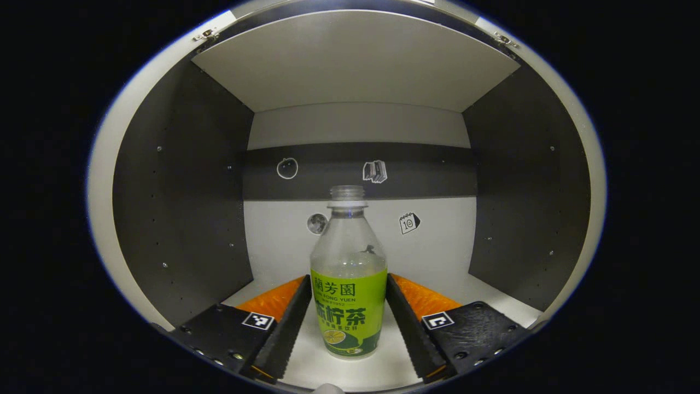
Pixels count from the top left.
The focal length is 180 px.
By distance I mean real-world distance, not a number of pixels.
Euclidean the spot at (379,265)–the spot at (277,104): 15 inches
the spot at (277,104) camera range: 12 inches
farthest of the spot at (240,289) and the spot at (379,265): The spot at (240,289)
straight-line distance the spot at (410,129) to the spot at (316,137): 7 inches
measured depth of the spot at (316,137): 12 inches
